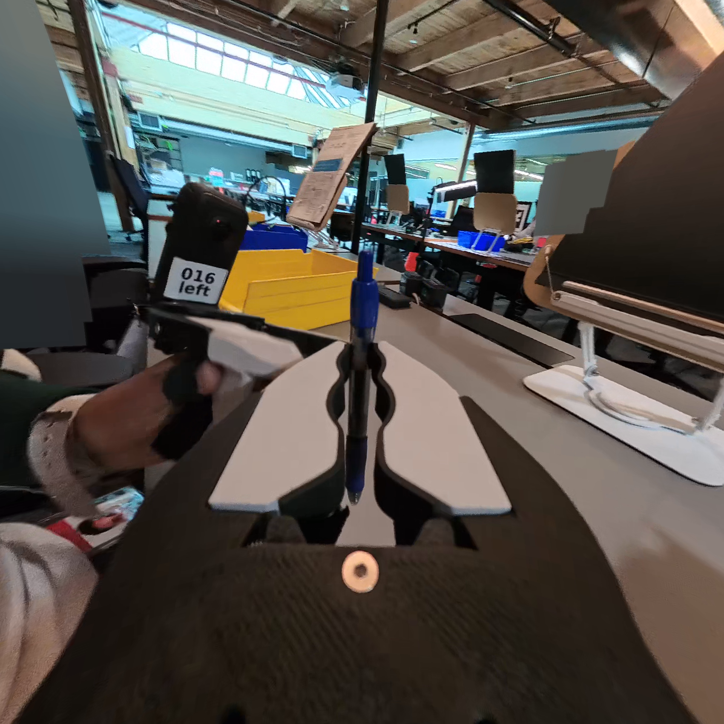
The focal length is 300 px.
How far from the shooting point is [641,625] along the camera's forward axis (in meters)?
0.197

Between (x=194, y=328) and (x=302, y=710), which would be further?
(x=194, y=328)

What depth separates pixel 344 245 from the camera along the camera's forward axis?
13.815 feet

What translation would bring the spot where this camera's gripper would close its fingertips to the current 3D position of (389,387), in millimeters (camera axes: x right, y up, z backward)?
(9, -15, 45)

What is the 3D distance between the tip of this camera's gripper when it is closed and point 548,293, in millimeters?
383

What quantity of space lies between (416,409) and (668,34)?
208.50 inches

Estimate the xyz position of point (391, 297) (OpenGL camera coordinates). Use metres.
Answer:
(0.071, 0.155, -0.731)

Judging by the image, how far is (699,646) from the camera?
0.621 feet

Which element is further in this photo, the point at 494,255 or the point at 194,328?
the point at 494,255

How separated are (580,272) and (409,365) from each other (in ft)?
1.295

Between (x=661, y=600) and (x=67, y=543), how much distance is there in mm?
437

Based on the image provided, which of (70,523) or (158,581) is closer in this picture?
(158,581)

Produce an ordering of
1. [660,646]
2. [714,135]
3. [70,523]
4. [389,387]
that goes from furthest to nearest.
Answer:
1. [714,135]
2. [70,523]
3. [660,646]
4. [389,387]

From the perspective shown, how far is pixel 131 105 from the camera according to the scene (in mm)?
4975

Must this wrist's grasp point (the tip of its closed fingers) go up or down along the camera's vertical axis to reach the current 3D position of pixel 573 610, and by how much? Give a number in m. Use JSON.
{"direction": "down", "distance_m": 0.048}

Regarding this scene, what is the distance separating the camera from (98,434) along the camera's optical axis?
185 mm

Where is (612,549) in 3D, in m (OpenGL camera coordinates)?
(0.199, -0.149, -0.241)

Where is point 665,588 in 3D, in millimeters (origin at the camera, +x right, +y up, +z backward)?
(219, -163, -219)

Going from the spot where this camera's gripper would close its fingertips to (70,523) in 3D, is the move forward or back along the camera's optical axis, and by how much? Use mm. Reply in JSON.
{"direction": "forward", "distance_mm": 109}

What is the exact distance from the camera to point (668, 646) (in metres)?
0.188

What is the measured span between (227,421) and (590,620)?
8.6 cm

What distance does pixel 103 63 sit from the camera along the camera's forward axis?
14.478 feet

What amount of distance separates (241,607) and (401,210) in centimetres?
308.4

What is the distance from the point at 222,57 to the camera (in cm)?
498.6

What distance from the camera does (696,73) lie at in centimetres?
334.5

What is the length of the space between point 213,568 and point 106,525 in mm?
295

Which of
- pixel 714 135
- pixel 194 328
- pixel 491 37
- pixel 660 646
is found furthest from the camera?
pixel 491 37
